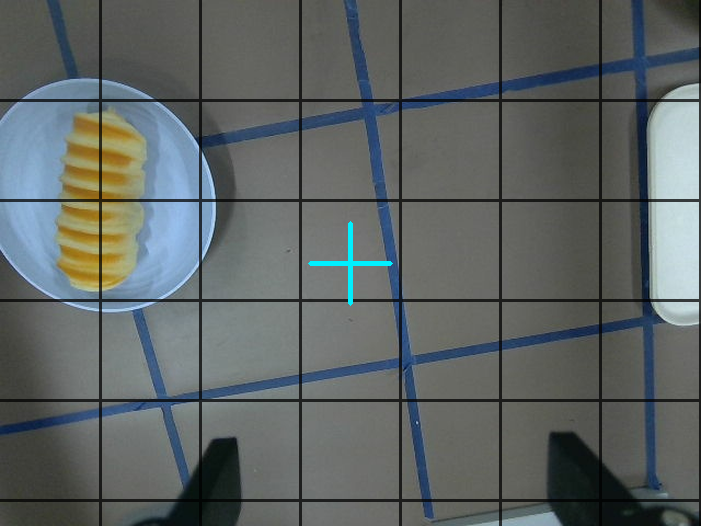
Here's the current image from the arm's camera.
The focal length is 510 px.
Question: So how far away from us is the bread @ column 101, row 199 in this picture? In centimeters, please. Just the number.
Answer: 41.8

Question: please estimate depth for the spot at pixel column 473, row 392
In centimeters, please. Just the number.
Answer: 51.2

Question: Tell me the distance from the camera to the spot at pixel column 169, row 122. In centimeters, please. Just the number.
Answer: 43.0

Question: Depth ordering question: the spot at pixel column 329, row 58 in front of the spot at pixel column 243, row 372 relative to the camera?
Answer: yes

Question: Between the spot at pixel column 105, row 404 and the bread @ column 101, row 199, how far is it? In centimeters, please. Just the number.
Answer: 21.8

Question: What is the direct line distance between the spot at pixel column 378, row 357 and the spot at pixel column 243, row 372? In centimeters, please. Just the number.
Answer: 13.4

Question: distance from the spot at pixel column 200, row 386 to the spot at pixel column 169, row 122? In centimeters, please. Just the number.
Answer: 25.3

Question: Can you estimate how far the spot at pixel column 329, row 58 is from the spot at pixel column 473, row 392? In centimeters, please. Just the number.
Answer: 34.5

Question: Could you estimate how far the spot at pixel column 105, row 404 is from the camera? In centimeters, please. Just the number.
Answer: 51.0

